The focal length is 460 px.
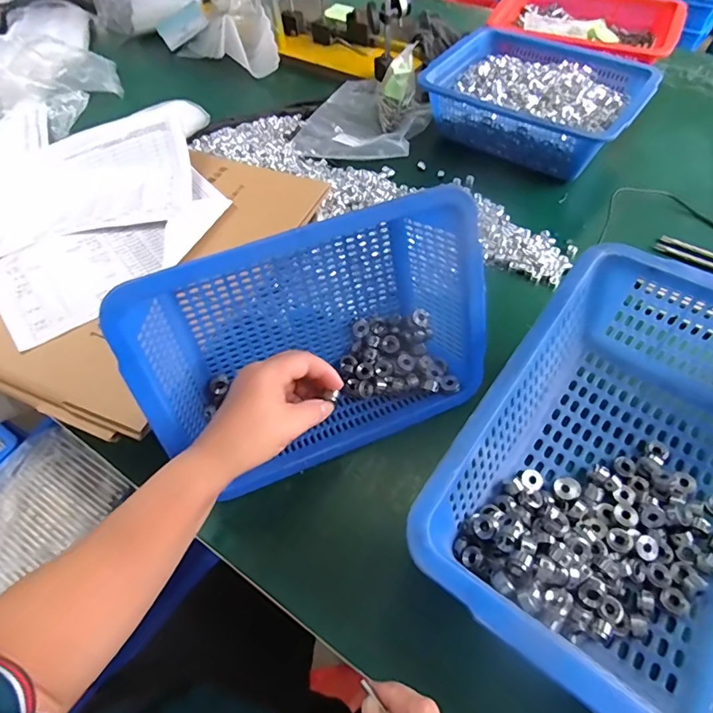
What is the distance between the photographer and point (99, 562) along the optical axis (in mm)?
338

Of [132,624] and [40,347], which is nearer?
[132,624]

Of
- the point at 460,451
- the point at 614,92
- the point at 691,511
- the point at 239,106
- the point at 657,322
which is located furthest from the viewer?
the point at 239,106

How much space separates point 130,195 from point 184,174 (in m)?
0.076

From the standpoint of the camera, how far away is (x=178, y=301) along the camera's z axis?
432mm

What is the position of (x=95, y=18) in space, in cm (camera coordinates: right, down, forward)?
(-59.5, -77.0, 106.0)

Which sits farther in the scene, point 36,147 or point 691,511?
point 36,147

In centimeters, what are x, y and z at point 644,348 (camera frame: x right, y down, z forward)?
(29.8, -0.8, 48.0)

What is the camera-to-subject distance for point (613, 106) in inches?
27.52

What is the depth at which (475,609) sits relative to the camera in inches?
11.88

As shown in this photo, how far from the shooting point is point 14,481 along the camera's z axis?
0.815 m

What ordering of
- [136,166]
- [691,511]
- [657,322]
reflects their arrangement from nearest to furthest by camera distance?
[691,511]
[657,322]
[136,166]

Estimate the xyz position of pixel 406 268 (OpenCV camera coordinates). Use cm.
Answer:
(5.2, -9.2, 48.7)

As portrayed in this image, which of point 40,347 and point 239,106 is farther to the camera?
point 239,106

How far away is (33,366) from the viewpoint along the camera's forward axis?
0.479 metres

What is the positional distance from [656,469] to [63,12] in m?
1.425

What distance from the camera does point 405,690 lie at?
0.284 metres

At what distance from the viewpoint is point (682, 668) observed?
35.6 cm

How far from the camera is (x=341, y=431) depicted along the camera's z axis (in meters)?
0.479

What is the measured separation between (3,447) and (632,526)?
39.89 inches

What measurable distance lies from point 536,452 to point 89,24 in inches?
50.97

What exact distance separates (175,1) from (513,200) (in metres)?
0.893

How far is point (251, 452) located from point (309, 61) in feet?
3.032
